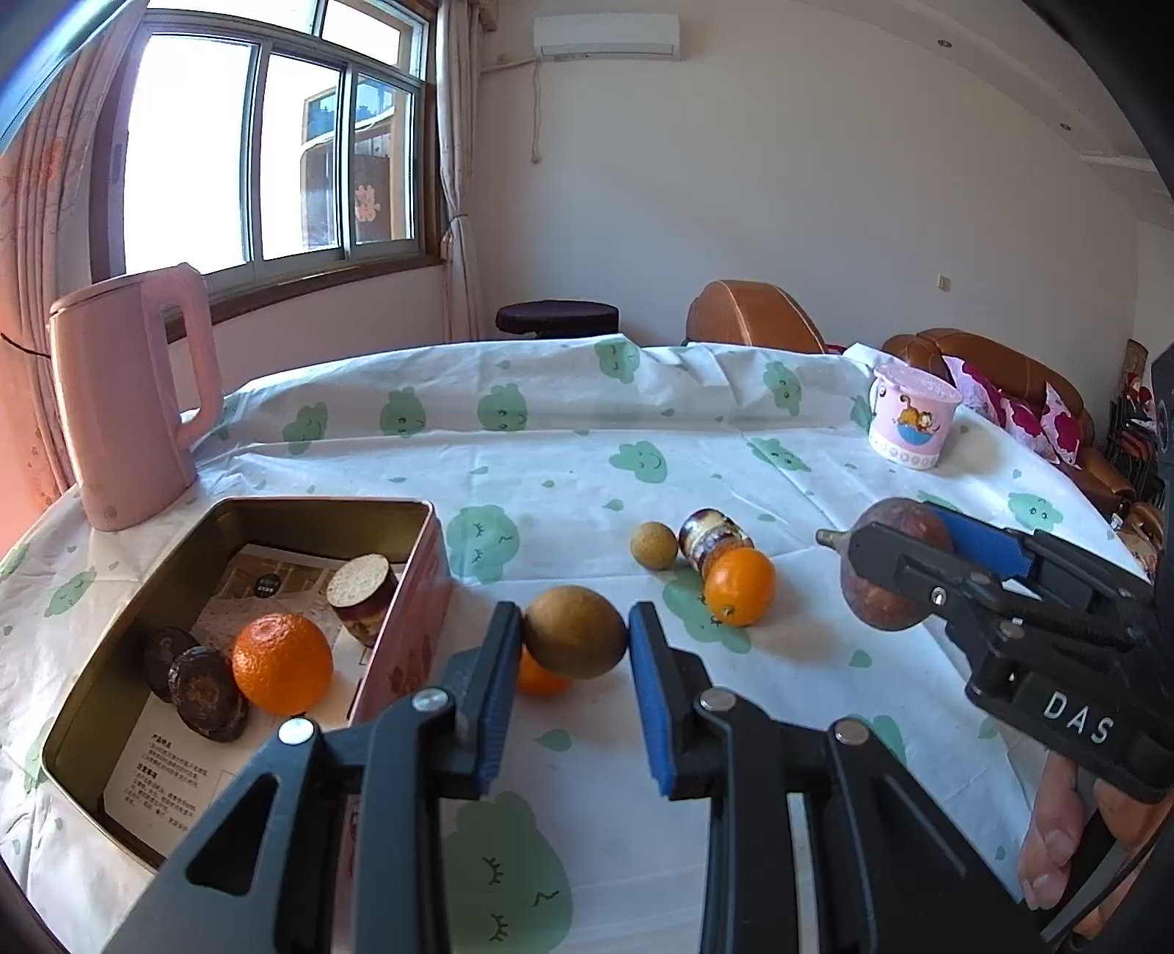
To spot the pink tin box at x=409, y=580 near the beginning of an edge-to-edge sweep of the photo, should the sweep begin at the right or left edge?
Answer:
Left.
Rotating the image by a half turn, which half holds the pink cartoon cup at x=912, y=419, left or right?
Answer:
Left.
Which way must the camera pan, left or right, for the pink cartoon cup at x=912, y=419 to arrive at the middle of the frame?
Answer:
Right.
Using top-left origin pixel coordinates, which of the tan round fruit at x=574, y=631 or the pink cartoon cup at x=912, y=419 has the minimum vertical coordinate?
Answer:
The pink cartoon cup.
